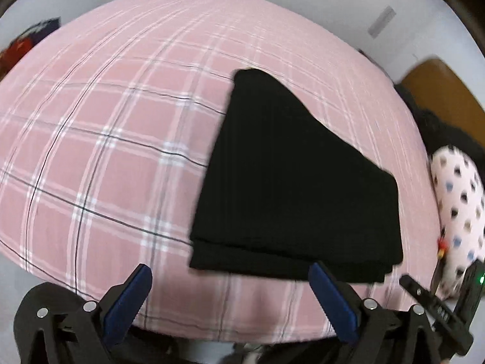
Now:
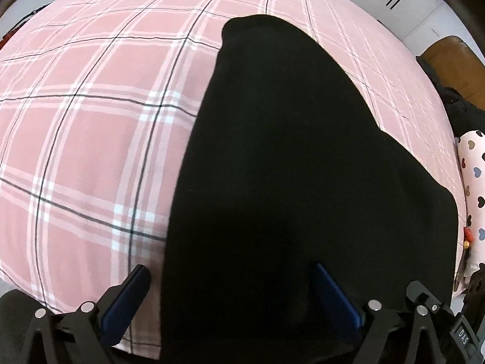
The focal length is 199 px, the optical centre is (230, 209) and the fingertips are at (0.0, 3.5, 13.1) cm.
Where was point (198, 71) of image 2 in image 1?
[199, 129]
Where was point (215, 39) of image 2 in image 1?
[211, 100]
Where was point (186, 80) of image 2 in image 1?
[190, 135]
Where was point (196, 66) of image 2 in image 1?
[197, 125]
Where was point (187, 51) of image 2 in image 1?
[190, 111]
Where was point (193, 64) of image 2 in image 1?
[195, 122]
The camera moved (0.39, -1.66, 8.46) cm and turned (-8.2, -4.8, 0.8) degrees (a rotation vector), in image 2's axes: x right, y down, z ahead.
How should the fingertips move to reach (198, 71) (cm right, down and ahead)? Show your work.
Same point in image 1: (199, 129)
Lens distortion: too large to triangulate
Estimated depth ≈ 14.7 cm
Right of the camera ≈ -2.8 cm
Down from the camera ≈ -12.6 cm
From the fingertips = (right, down, depth) - fingertips = (-2.8, -12.6, 14.7) - (0.0, 3.5, 13.1) = (-2.8, -16.1, 1.6) cm
Between the fingers? no
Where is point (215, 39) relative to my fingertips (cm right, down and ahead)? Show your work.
Same point in image 1: (211, 100)
Lens distortion: too large to triangulate
Estimated depth ≈ 15.9 cm
Right of the camera ≈ -1.6 cm
Down from the camera ≈ -18.9 cm
From the fingertips = (right, down, depth) - fingertips = (-1.6, -18.9, 15.9) - (0.0, 3.5, 13.1) = (-1.6, -22.4, 2.8) cm
Between the fingers? no
